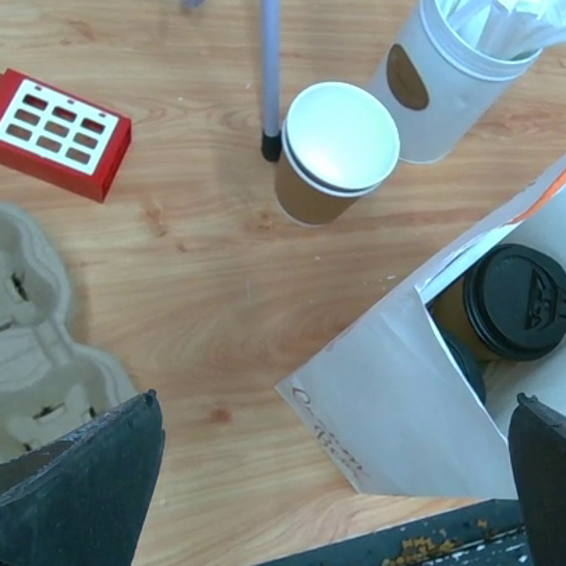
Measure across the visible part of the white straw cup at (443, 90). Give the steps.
Actual size: about 9.6 cm
Endpoints: (386, 56), (483, 114)
Size in the image = sqrt((483 - 386)^2 + (114 - 56)^2) = 113 px
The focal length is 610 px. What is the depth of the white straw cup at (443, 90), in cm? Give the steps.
Depth = focal length * actual size / size in the image = 610 * 9.6 / 113 = 51.8 cm
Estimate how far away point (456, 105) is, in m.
0.502
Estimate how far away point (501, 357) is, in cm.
44.9
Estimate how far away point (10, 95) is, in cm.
44.7
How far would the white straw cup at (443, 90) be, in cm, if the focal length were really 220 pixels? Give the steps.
Depth = focal length * actual size / size in the image = 220 * 9.6 / 113 = 18.7 cm
